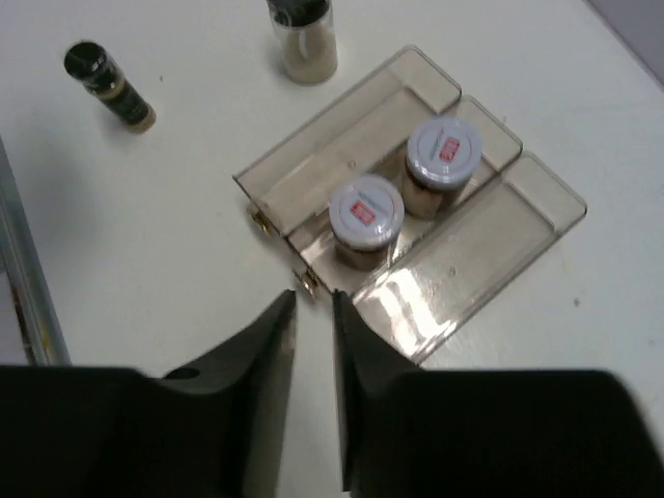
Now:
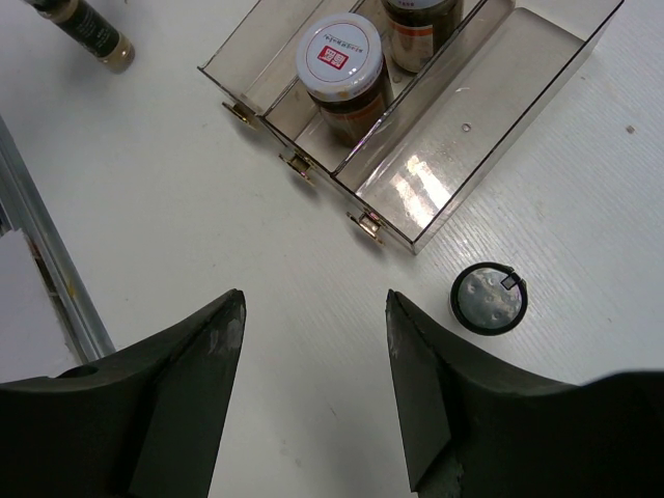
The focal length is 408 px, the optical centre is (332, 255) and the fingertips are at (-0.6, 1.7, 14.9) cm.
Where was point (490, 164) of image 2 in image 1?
[469, 312]
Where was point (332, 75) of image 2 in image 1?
[360, 228]
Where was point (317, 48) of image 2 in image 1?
[350, 202]
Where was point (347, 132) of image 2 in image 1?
[355, 261]
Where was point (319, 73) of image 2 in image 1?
[348, 224]
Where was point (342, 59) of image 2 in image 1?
[370, 217]
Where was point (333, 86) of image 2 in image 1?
[359, 237]
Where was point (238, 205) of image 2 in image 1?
[239, 298]
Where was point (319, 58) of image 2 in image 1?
[350, 212]
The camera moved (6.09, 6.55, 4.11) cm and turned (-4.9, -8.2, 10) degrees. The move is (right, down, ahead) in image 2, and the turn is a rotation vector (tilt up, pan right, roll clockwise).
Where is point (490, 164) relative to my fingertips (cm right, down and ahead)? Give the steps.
Same point in image 1: (469, 312)
Lens distortion: small
Corrected for the turn = (469, 312) rotated by (4.9, 8.2, -10) degrees = (542, 248)
Disparity in y = 248 - 164 = 84 px
Pixels from centre = 248 - 255 = -7 px
Depth = (focal length * move down - pixels from centre * move ahead) / disparity = (408 * 6.55 - (-7) * 4.11) / 84 = (2672.4 - (-28.77)) / 84 = 2701.17 / 84 = 32.2 cm
Right of the camera = (x - centre x) * depth / focal length = (490 - 332) * 32.2 / 408 = 12.5 cm
Down from the camera = (y - centre y) * depth / focal length = (164 - 255) * 32.2 / 408 = -7.2 cm
Offset = (right, down, depth) - fingertips = (12.5, -7.2, 32.2) - (-0.6, 1.7, 14.9) = (13.1, -8.9, 17.3) cm
Is that point where the fingertips would close? no
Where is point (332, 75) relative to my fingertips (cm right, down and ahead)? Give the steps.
Same point in image 1: (360, 228)
Lens distortion: small
Corrected for the turn = (360, 228) rotated by (4.9, 8.2, -10) degrees = (412, 182)
Disparity in y = 182 - 75 = 107 px
Pixels from centre = 182 - 255 = -73 px
Depth = (focal length * move down - pixels from centre * move ahead) / disparity = (408 * 6.55 - (-73) * 4.11) / 107 = (2672.4 - (-300.03)) / 107 = 2972.43 / 107 = 27.8 cm
Right of the camera = (x - centre x) * depth / focal length = (332 - 332) * 27.8 / 408 = 0.0 cm
Down from the camera = (y - centre y) * depth / focal length = (75 - 255) * 27.8 / 408 = -12.3 cm
Offset = (right, down, depth) - fingertips = (0.0, -12.3, 27.8) - (-0.6, 1.7, 14.9) = (0.6, -14.0, 12.9) cm
Is that point where the fingertips would close? no
